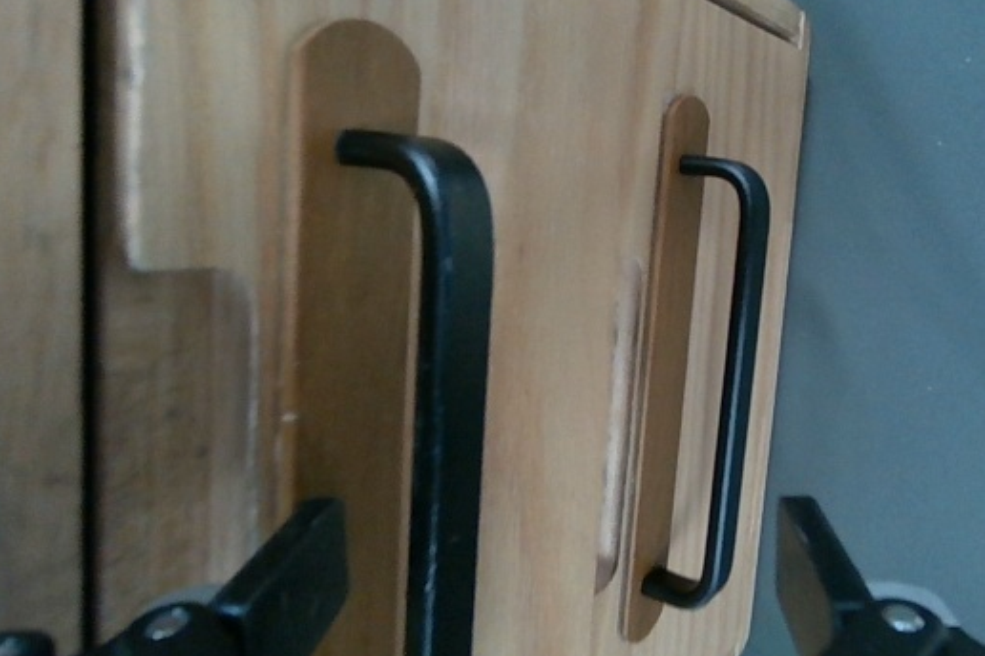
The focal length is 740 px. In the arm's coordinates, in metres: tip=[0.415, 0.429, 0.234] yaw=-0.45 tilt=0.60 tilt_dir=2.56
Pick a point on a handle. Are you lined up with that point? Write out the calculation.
Handle: at (686, 592)
Spot straight below the gripper: (552, 510)
Error right in the picture ≈ -0.034 m (measured parallel to the ground, though from here the point appears right of the landing spot)
Error up in the picture ≈ -0.081 m
Picture right, in the arm's axes = (cos(yaw), sin(yaw)) = (cos(-0.45), sin(-0.45)) = (0.900, -0.435)
Picture up, in the arm's axes = (-sin(yaw), cos(yaw)) = (0.435, 0.900)
Move = error right × picture right + error up × picture up = -0.034 × (0.900, -0.435) + (-0.081) × (0.435, 0.900) = (-0.066, -0.058) m
Target = tip + move = (0.415, 0.429) + (-0.066, -0.058) = (0.349, 0.371) m
Distance to move = √((-0.066)² + (-0.058)²) = 0.088 m
Lined up (within 0.02 m)? 0.088 ≥ 0.02, so no
